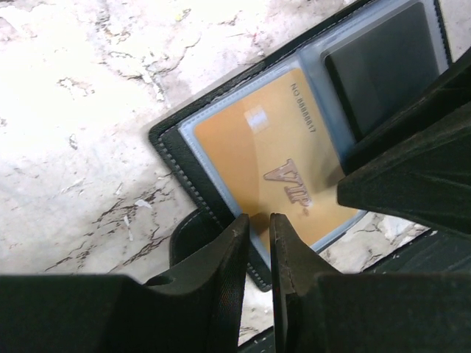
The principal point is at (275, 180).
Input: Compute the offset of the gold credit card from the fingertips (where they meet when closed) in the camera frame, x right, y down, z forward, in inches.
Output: (0.1, -1.5, -0.3)
